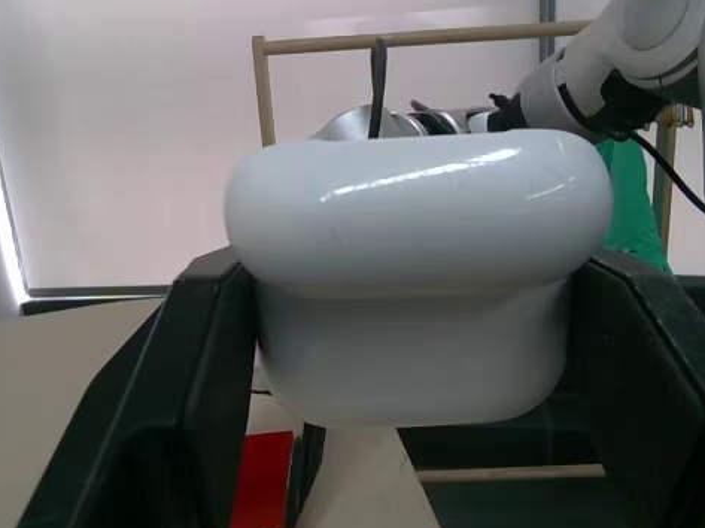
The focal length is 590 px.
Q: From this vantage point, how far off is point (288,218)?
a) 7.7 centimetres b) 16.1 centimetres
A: a
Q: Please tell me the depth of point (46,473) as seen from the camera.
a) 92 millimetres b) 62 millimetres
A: b
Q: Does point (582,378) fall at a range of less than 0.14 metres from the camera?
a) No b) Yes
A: b
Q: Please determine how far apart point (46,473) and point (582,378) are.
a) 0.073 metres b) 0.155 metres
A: a
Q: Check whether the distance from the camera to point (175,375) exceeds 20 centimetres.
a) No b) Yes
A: a
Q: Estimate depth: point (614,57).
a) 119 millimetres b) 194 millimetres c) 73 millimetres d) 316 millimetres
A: d
